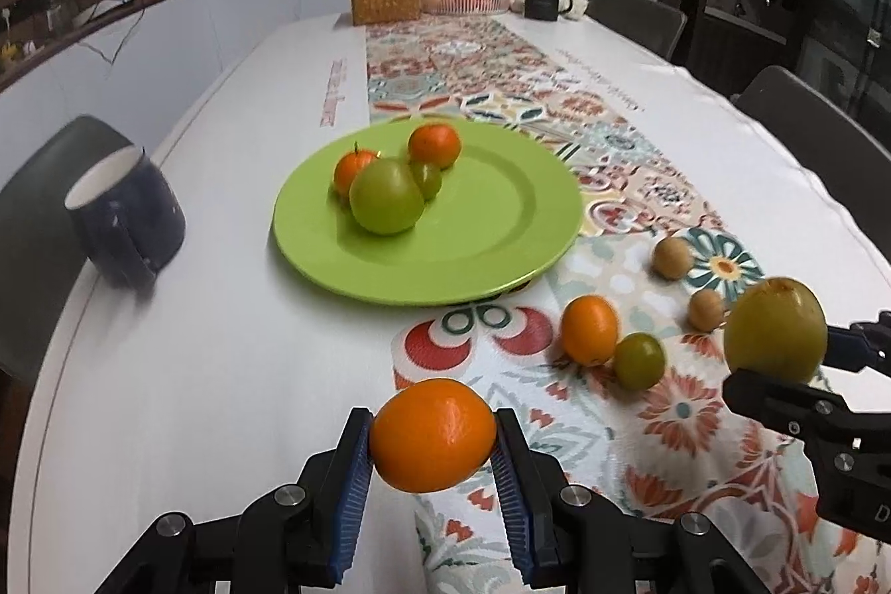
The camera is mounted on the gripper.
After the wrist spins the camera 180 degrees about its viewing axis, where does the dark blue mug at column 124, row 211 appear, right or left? right
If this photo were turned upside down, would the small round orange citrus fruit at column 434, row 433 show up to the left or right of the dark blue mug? left
